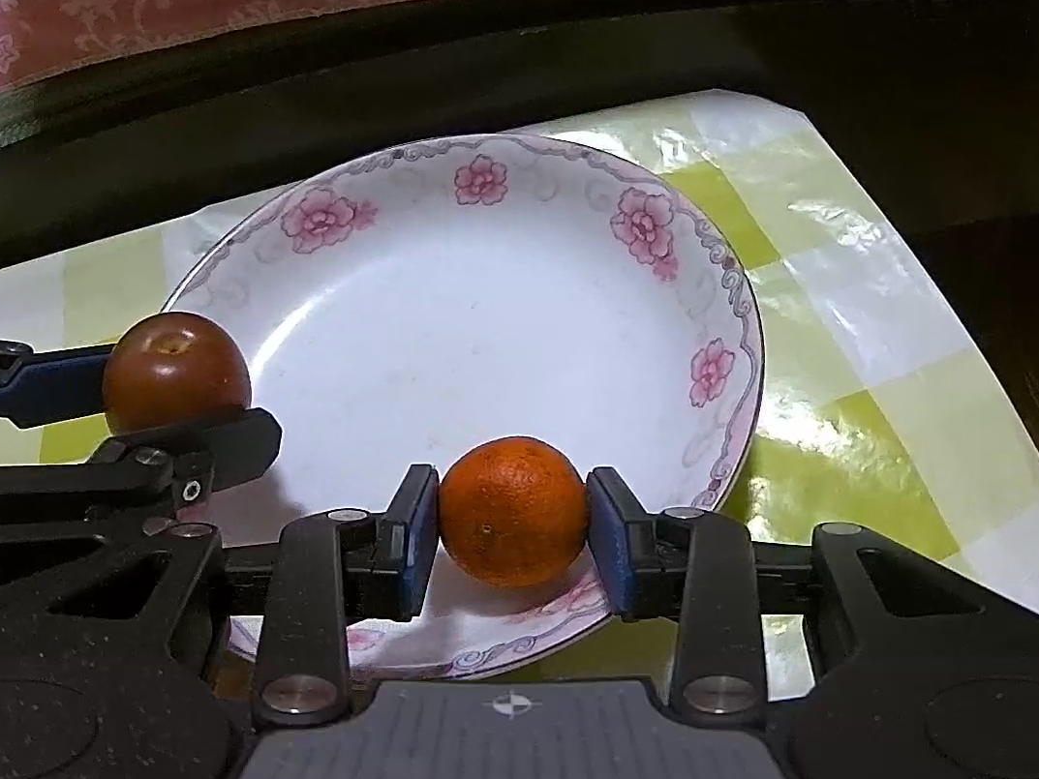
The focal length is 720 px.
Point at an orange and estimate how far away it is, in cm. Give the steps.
Location: (513, 508)
Edges: (513, 436), (513, 590)
Apparent span = 590 − 436 = 154 px
Actual span ≈ 3.0 cm
Depth = focal length × actual span ÷ apparent span = 720 × 3.0 ÷ 154 = 14.0 cm
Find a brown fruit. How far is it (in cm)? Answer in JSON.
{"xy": [176, 368], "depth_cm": 16.1}
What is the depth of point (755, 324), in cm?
17.3
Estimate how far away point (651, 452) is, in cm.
18.0
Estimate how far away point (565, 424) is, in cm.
19.7
